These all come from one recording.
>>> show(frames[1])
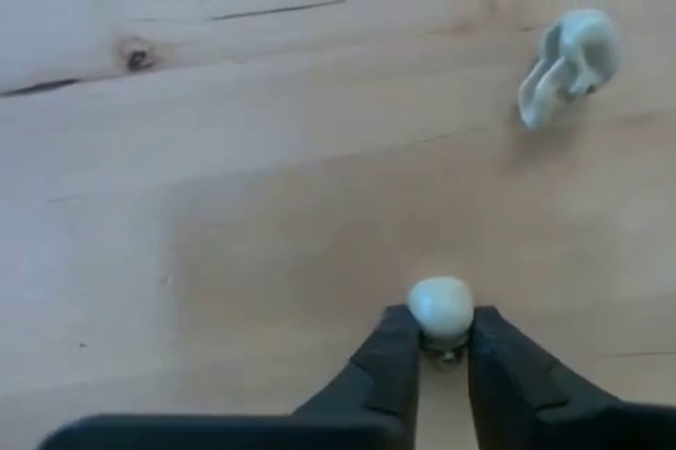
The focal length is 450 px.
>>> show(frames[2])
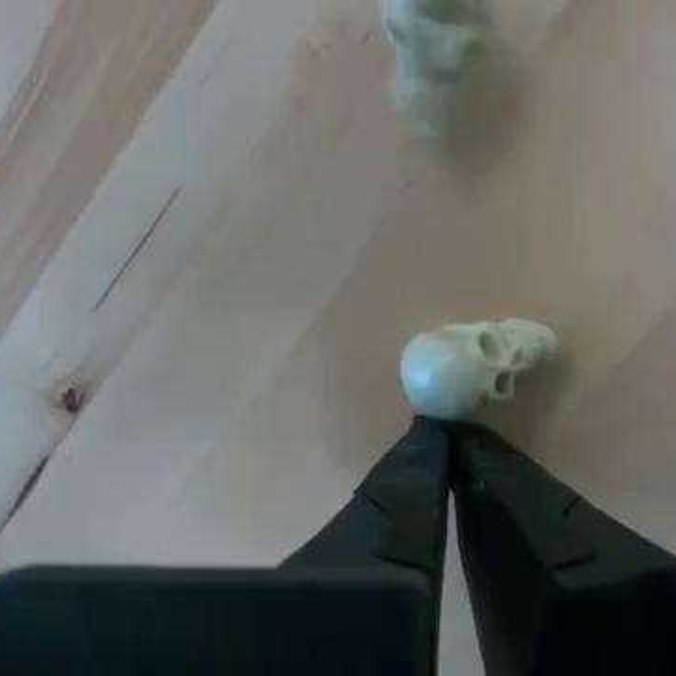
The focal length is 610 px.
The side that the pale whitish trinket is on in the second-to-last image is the right.
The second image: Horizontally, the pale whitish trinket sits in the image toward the right.
